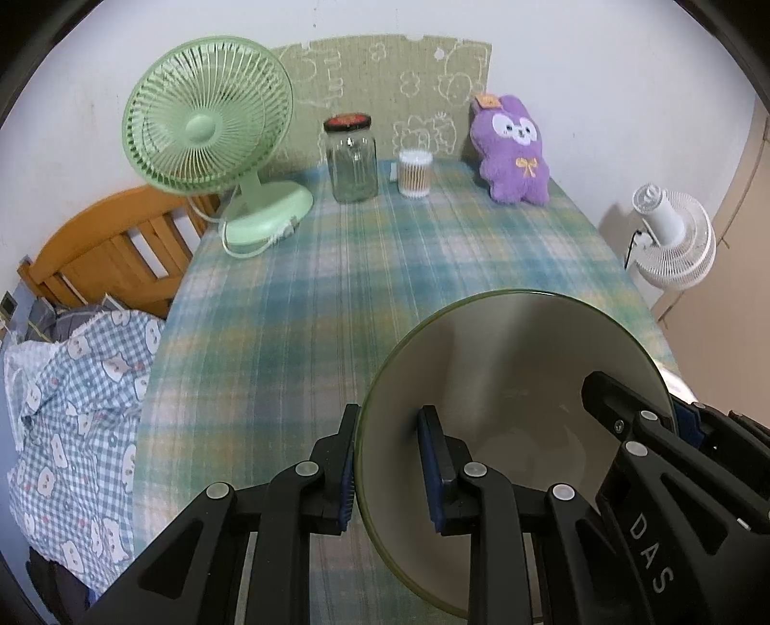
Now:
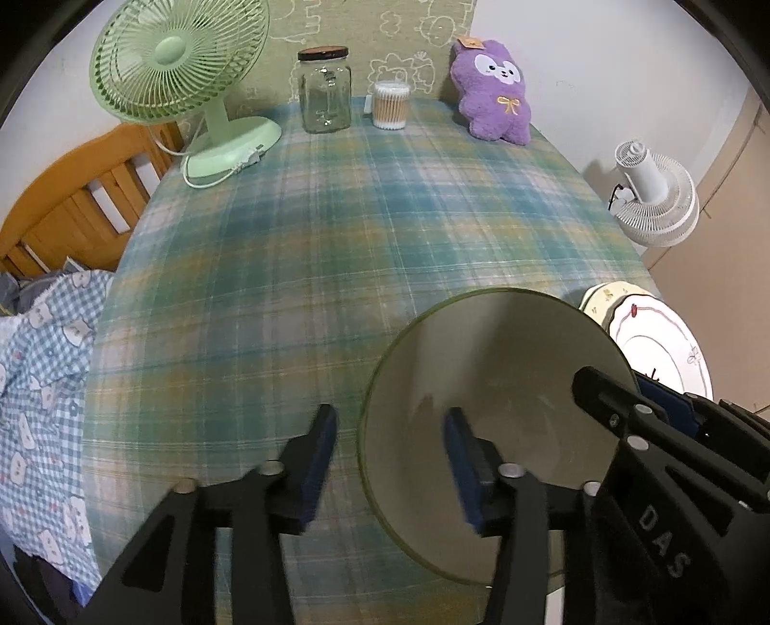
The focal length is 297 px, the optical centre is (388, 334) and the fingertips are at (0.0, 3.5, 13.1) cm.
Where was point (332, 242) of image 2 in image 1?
[362, 325]
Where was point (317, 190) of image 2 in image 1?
[348, 270]
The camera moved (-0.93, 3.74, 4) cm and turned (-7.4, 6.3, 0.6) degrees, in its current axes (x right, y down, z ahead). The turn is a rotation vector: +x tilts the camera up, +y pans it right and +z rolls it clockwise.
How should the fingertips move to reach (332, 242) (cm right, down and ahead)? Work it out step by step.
Match in image 1: (362, 325)
Lens distortion: too large to triangulate
Depth ≈ 26.0 cm
Right of the camera ≈ -5.1 cm
Down from the camera ≈ -8.5 cm
Offset = (right, down, depth) - fingertips = (-5.1, -8.5, 26.0) - (0.0, 3.5, 13.1) = (-5.1, -12.0, 12.9) cm
If I closed now, would that point be between the fingertips? no
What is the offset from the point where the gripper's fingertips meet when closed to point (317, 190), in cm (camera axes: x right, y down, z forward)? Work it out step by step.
Match in image 1: (348, 270)
Lens distortion: too large to triangulate
Depth ≈ 29.5 cm
Right of the camera ≈ -7.9 cm
Down from the camera ≈ -16.0 cm
Offset = (right, down, depth) - fingertips = (-7.9, -16.0, 29.5) - (0.0, 3.5, 13.1) = (-7.9, -19.5, 16.4) cm
If I closed now, would that point be between the fingertips? no
